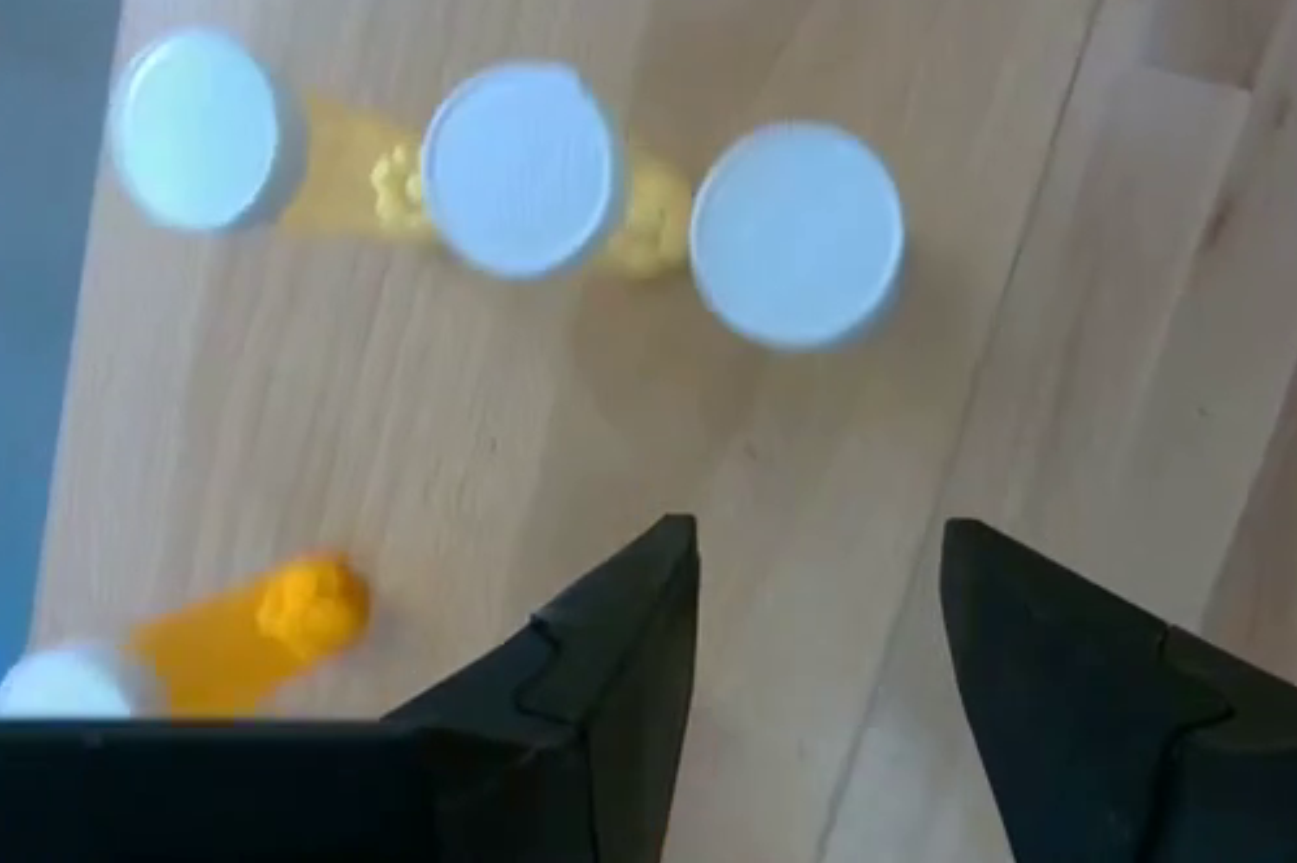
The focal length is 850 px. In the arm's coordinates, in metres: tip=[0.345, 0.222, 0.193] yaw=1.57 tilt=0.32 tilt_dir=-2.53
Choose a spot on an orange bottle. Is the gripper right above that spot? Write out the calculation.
Orange bottle: pixel (209, 640)
Where the gripper would land: (866, 485)
Error right in the image: about -0.116 m
Error up in the image: about -0.025 m
Image right, in the arm's axes = (cos(yaw), sin(yaw)) = (cos(1.57), sin(1.57)) = (0.001, 1.000)
Image up, in the arm's axes = (-sin(yaw), cos(yaw)) = (-1.000, 0.001)
Move = error right * image right + error up * image up = -0.116 * (0.001, 1.000) + (-0.025) * (-1.000, 0.001) = (0.025, -0.116) m
New position = tip + move = (0.345, 0.222) + (0.025, -0.116) = (0.370, 0.106) m
Distance to move = sqrt(0.025^2 + (-0.116)^2) = 0.119 m
Lined up (within 0.02 m)? 0.119 >= 0.02, so no
